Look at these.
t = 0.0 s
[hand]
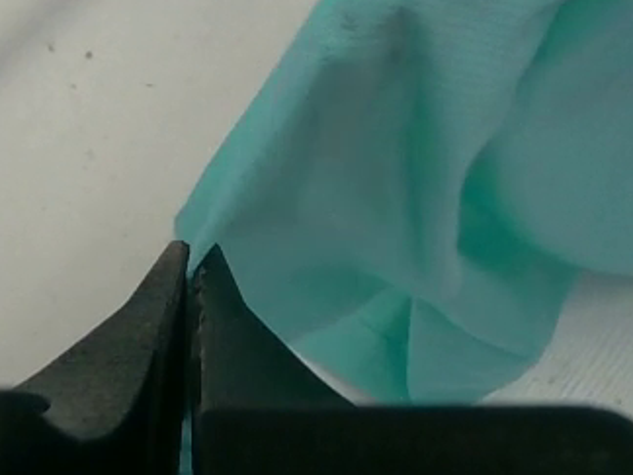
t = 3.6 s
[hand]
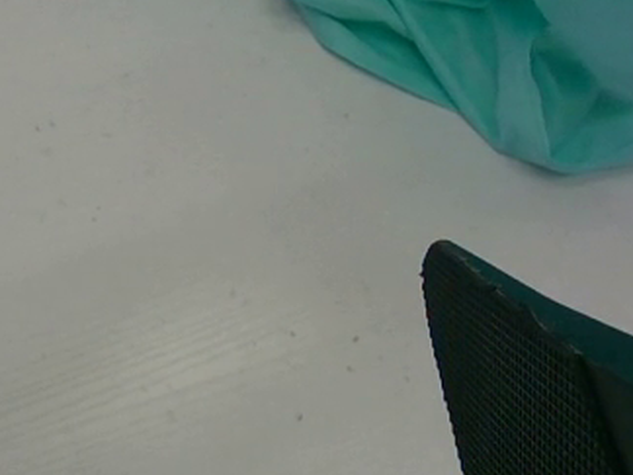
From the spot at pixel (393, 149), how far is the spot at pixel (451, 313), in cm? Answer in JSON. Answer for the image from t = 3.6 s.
{"value_cm": 32.4}

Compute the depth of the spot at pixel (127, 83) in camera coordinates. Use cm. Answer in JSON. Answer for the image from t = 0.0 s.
{"value_cm": 47.9}

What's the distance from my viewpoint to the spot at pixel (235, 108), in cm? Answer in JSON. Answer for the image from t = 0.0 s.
{"value_cm": 48.0}

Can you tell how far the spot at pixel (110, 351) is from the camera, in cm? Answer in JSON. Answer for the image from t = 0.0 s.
{"value_cm": 9.2}

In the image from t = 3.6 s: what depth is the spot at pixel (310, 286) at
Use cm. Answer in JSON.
{"value_cm": 39.8}

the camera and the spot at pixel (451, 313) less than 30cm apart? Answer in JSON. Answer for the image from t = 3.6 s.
{"value": true}

